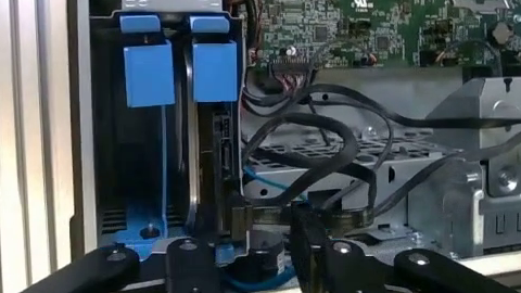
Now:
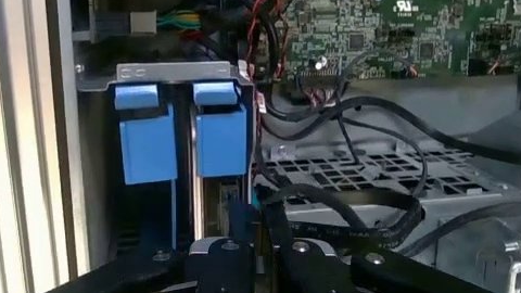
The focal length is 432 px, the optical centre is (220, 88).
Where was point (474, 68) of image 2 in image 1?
[424, 59]
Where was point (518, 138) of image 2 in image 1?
[466, 107]
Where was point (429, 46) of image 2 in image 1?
[384, 39]
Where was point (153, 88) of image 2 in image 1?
[154, 17]
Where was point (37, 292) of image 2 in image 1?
[9, 292]
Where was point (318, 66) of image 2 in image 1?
[288, 53]
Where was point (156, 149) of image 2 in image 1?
[156, 75]
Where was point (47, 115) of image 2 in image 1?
[28, 104]
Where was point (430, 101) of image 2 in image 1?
[389, 91]
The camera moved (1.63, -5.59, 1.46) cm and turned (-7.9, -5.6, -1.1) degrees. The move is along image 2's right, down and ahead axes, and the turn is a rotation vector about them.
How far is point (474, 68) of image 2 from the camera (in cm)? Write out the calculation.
Match in image 1: (424, 59)
Lens distortion: small
With the camera's turn undone = (424, 59) rotated by (7.9, 5.6, 1.1) degrees = (484, 0)
Disparity in y = 0 - 68 = -68 px
Pixels from centre = 0 - 88 = -88 px
Depth = (focal length · move down - pixels from centre · move ahead) / disparity = (432 · (-5.59) - (-88) · 1.46) / (-68) = (-2414.88 - (-128.48)) / (-68) = -2286.4 / (-68) = 33.6 cm
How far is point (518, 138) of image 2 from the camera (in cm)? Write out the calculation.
Match in image 1: (466, 107)
Lens distortion: small
With the camera's turn undone = (466, 107) rotated by (7.9, 5.6, 1.1) degrees = (526, 52)
Disparity in y = 52 - 138 = -86 px
Pixels from centre = 52 - 88 = -36 px
Depth = (focal length · move down - pixels from centre · move ahead) / disparity = (432 · (-5.59) - (-36) · 1.46) / (-86) = (-2414.88 - (-52.56)) / (-86) = -2362.32 / (-86) = 27.5 cm
